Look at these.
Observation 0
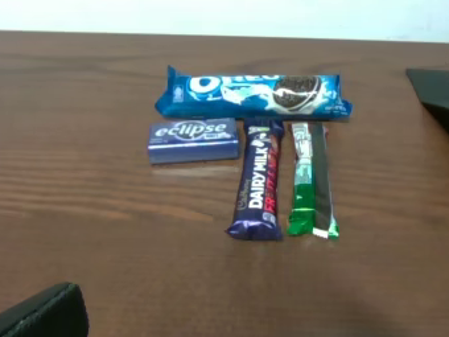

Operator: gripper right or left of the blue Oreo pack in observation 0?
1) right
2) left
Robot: 2
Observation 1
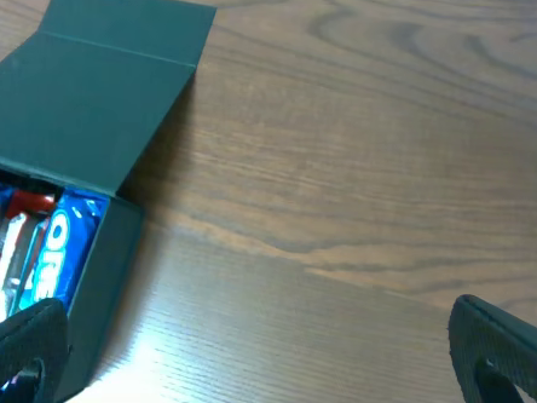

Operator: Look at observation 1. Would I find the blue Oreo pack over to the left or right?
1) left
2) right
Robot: 1
